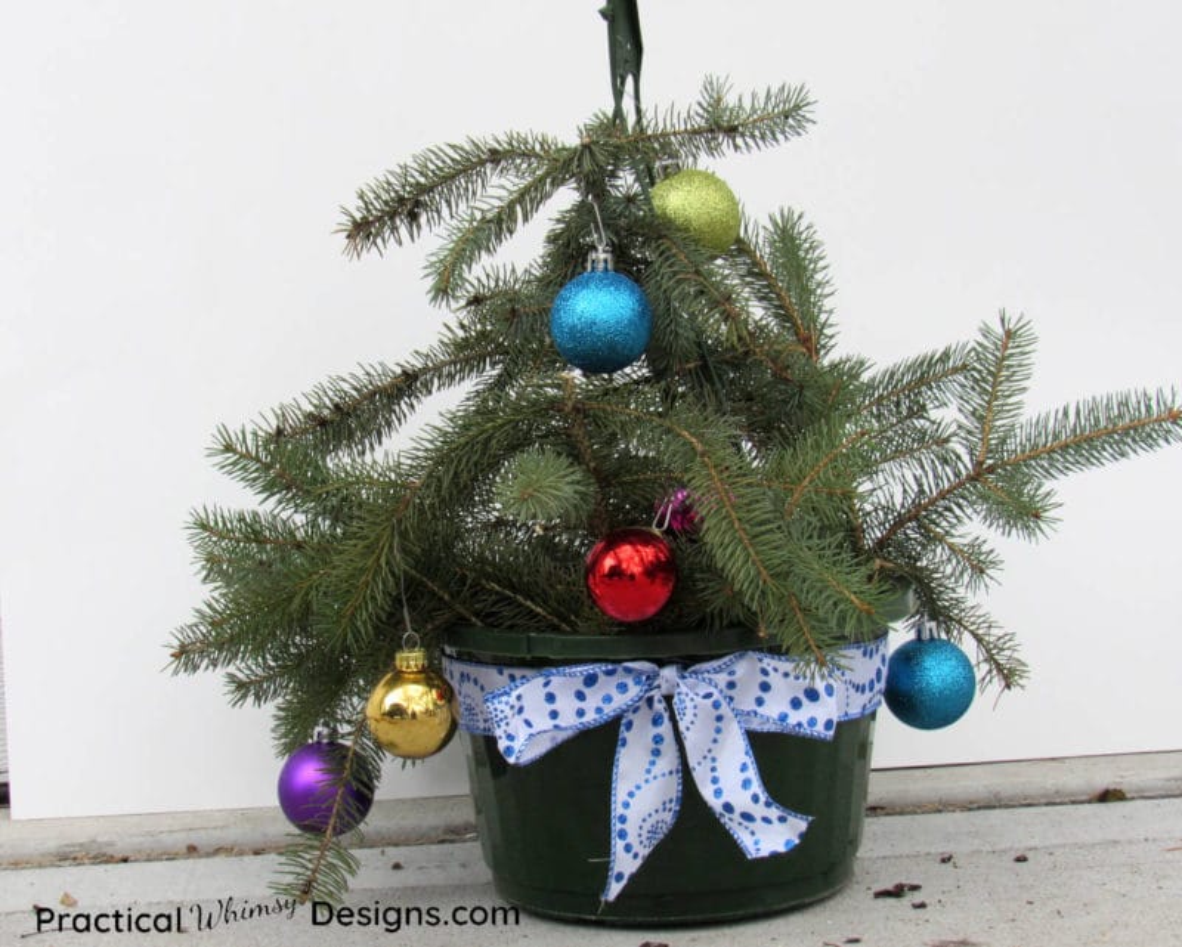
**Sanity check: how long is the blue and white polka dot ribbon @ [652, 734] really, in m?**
About 0.242 m, I think.

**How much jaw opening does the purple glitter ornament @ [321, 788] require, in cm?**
Best guess: 5.9 cm.

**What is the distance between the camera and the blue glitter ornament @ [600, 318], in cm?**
About 123.8 cm from the camera.

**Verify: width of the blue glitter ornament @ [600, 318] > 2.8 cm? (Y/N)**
Y

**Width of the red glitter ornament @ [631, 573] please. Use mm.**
About 54 mm, judging by the image.

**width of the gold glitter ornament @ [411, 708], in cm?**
The gold glitter ornament @ [411, 708]: about 5.2 cm.

